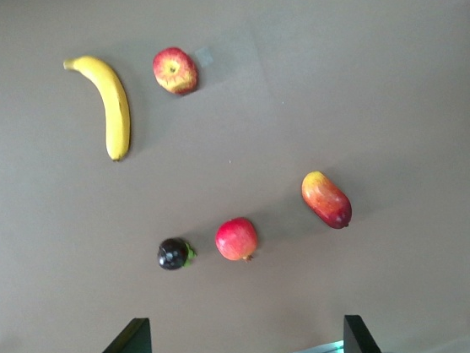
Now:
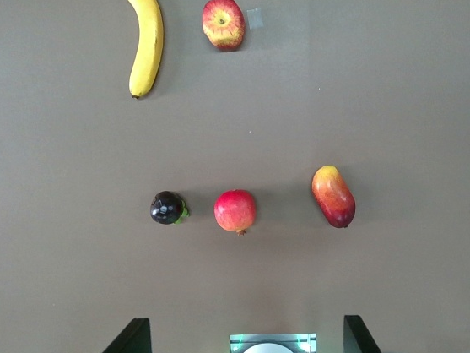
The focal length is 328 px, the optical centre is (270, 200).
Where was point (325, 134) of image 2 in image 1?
[301, 143]
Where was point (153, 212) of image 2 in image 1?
[161, 261]
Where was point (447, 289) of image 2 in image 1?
[469, 258]
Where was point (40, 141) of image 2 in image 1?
[43, 224]
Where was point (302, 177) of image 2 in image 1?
[292, 190]
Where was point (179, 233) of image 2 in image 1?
[191, 274]
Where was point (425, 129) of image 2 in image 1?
[396, 110]
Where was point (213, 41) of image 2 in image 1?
[170, 90]
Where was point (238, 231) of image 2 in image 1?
[245, 258]
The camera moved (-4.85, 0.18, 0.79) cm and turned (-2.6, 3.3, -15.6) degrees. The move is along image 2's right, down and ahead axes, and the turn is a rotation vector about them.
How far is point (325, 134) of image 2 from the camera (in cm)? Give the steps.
Same point in image 1: (301, 143)
Lens distortion: small
Corrected for the turn = (301, 143) rotated by (2.6, -3.3, 15.6) degrees = (299, 136)
Shift in x = 299 - 325 = -26 px
Pixels from centre = 299 - 270 = 29 px
Depth = (focal length * move right - pixels from centre * move ahead) / shift = (328 * (-4.85) - 29 * 0.79) / (-26) = (-1590.8 - 22.91) / (-26) = -1613.71 / (-26) = 62.1 cm
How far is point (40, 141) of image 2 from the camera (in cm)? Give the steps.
Same point in image 1: (43, 224)
Lens distortion: small
Corrected for the turn = (43, 224) rotated by (2.6, -3.3, 15.6) degrees = (18, 143)
Shift in x = 18 - 40 = -22 px
Pixels from centre = 18 - 270 = -252 px
Depth = (focal length * move right - pixels from centre * move ahead) / shift = (328 * (-4.85) - (-252) * 0.79) / (-22) = (-1590.8 - (-199.08)) / (-22) = -1391.72 / (-22) = 63.3 cm
